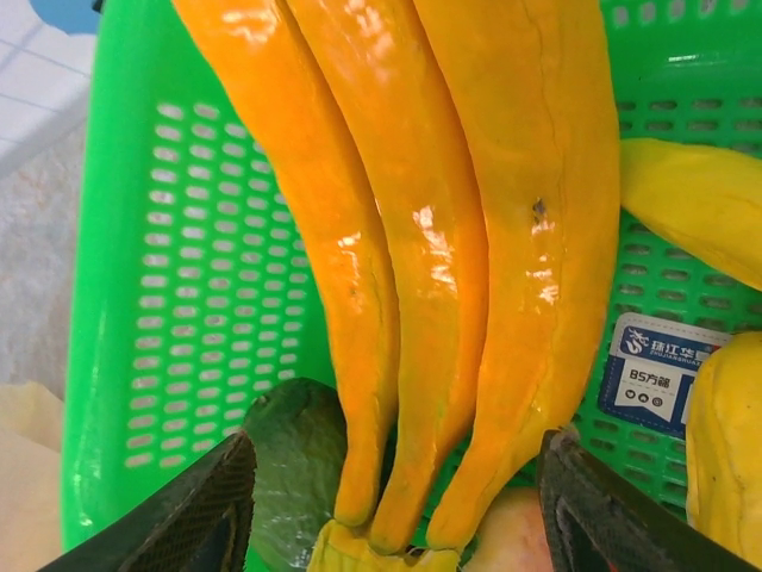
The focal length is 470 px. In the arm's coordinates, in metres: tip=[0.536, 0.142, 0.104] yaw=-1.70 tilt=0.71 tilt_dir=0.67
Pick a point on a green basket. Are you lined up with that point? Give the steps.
Green basket: pixel (199, 312)
Going straight down, the gripper lands at: (460, 420)
Error right in the image ≈ -0.102 m
Error up in the image ≈ 0.027 m
Image right, in the arm's axes = (cos(yaw), sin(yaw)) = (cos(-1.70), sin(-1.70)) = (-0.129, -0.992)
Image up, in the arm's axes = (-sin(yaw), cos(yaw)) = (0.992, -0.129)
Move = error right * image right + error up * image up = -0.102 * (-0.129, -0.992) + 0.027 * (0.992, -0.129) = (0.040, 0.098) m
Goal = tip + move = (0.536, 0.142) + (0.040, 0.098) = (0.576, 0.240) m
Distance to move = sqrt(0.040^2 + 0.098^2) = 0.106 m
Lined up (within 0.02 m)? 0.106 >= 0.02, so no
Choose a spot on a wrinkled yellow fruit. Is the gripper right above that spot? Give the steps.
Wrinkled yellow fruit: pixel (723, 429)
Going straight down, the gripper lands at: (460, 420)
Error right in the image ≈ 0.058 m
Error up in the image ≈ 0.002 m
Image right, in the arm's axes = (cos(yaw), sin(yaw)) = (cos(-1.70), sin(-1.70)) = (-0.129, -0.992)
Image up, in the arm's axes = (-sin(yaw), cos(yaw)) = (0.992, -0.129)
Move = error right * image right + error up * image up = 0.058 * (-0.129, -0.992) + 0.002 * (0.992, -0.129) = (-0.005, -0.058) m
Goal = tip + move = (0.536, 0.142) + (-0.005, -0.058) = (0.531, 0.084) m
Distance to move = sqrt((-0.005)^2 + (-0.058)^2) = 0.058 m
Lined up (within 0.02 m)? 0.058 >= 0.02, so no
